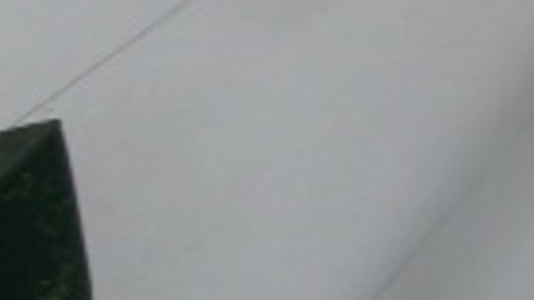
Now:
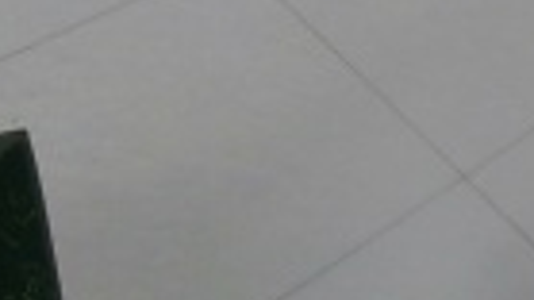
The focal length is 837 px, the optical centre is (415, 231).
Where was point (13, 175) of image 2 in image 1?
on the gripper
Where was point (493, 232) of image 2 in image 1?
out of view
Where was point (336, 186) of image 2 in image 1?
out of view
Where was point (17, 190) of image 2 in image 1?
on the gripper
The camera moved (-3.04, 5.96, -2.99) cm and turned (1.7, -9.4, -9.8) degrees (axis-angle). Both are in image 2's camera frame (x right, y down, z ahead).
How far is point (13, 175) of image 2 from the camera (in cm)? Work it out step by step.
Same point in image 1: it moves with the camera, so can't triangulate
Depth by eye ≈ 8.2 cm
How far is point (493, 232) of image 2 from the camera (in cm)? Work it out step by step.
Same point in image 1: out of view, so can't triangulate
Depth by eye ≈ 18.5 cm
